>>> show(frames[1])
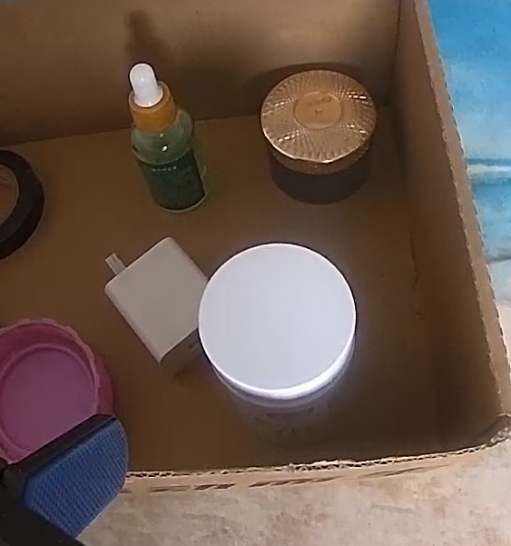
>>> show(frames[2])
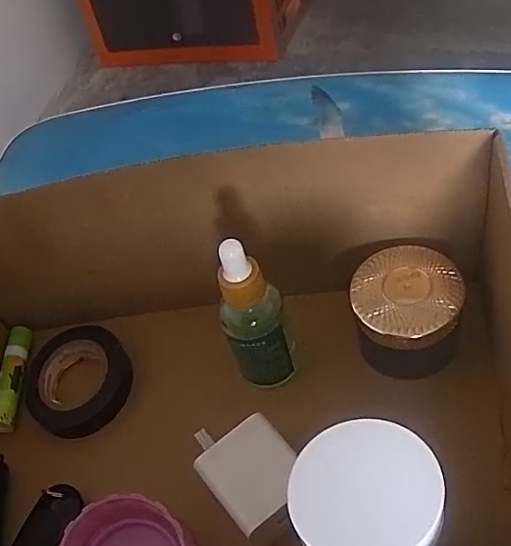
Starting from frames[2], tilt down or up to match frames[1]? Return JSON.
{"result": "down"}
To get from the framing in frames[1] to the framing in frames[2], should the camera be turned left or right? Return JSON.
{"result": "left"}
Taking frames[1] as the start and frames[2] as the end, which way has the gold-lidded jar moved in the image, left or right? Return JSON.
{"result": "right"}
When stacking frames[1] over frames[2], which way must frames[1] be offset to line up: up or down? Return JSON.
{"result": "down"}
